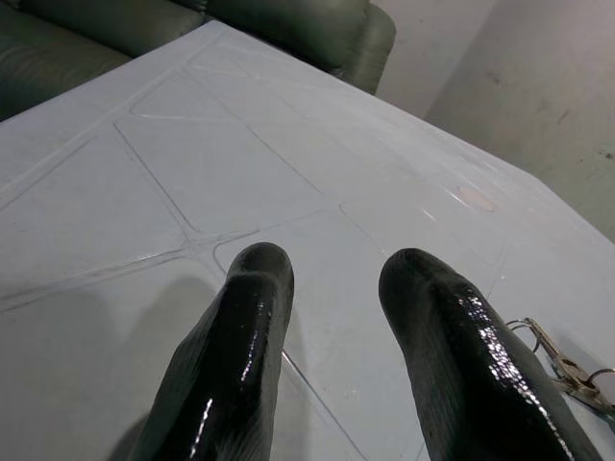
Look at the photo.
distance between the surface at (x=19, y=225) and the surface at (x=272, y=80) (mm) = 402
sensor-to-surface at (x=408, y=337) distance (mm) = 89
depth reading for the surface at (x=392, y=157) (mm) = 440
